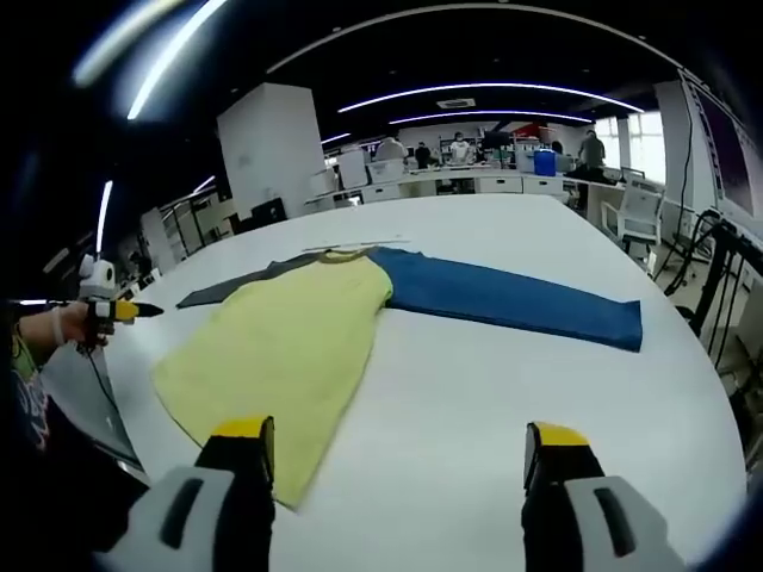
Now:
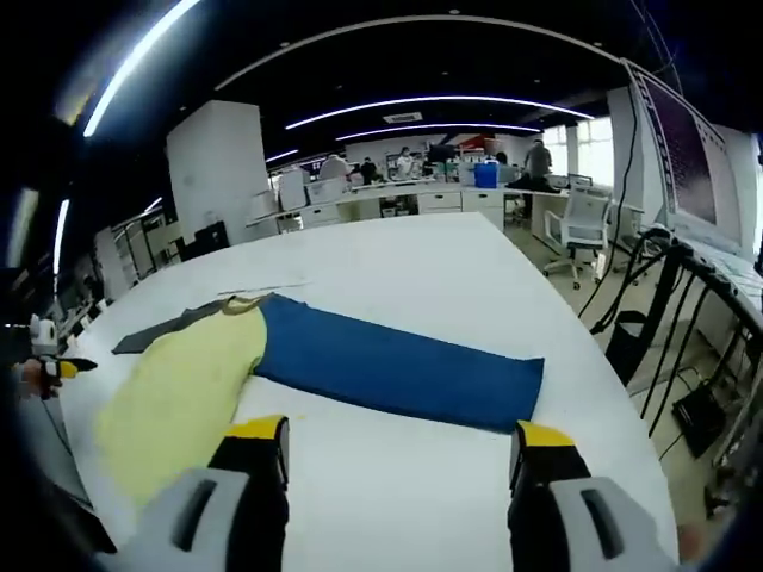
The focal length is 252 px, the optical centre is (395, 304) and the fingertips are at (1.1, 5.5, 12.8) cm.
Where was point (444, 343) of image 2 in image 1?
[555, 285]
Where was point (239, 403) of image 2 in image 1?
[376, 329]
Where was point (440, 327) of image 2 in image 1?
[546, 276]
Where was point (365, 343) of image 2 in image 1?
[491, 282]
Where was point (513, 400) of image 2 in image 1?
[624, 329]
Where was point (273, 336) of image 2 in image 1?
[397, 277]
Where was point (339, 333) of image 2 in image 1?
[463, 274]
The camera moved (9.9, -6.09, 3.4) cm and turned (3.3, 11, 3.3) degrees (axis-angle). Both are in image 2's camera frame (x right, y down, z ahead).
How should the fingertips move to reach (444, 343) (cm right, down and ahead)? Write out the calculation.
Same point in image 1: (555, 285)
Lens distortion: too large to triangulate
Depth by eye ≈ 27.4 cm
Right of the camera ≈ 5.4 cm
Down from the camera ≈ 4.4 cm
Offset = (right, down, depth) − fingertips = (5.4, 4.4, 27.4) − (1.1, 5.5, 12.8) = (4.3, -1.1, 14.6) cm
Between the fingers? no
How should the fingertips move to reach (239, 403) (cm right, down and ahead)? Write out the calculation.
Same point in image 1: (376, 329)
Lens distortion: too large to triangulate
Depth by eye ≈ 21.8 cm
Right of the camera ≈ -16.9 cm
Down from the camera ≈ 10.7 cm
Offset = (right, down, depth) − fingertips = (-16.9, 10.7, 21.8) − (1.1, 5.5, 12.8) = (-18.0, 5.2, 9.0) cm
Between the fingers? no
